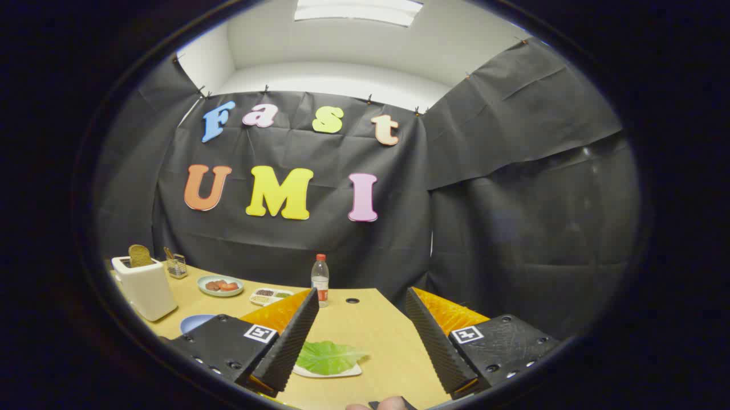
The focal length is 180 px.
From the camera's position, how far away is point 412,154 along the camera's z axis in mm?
1169

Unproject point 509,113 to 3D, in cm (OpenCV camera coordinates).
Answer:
(61.1, -48.1, 51.3)

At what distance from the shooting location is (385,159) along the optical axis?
1.11m

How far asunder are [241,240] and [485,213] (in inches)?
47.00

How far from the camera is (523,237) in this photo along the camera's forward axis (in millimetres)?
493

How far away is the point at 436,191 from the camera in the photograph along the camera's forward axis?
1.09 meters

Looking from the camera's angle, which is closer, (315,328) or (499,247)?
(315,328)

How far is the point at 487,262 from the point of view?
0.64 m

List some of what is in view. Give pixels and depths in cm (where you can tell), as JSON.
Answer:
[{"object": "white toaster", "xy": [146, 285]}, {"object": "green leaf", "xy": [328, 356]}, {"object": "white tray", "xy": [349, 372]}, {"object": "tan table", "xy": [376, 336], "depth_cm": 36.7}]

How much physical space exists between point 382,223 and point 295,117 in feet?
3.14

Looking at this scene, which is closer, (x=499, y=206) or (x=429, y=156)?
(x=499, y=206)

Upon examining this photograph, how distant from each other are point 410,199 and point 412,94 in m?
1.13

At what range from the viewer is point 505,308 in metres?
0.46

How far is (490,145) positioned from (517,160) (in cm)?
18.3

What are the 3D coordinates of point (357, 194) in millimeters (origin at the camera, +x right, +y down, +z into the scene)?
(-70, -88, 1033)

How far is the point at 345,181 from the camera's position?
3.393ft

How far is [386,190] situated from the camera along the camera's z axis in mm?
1081

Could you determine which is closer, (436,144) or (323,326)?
(323,326)
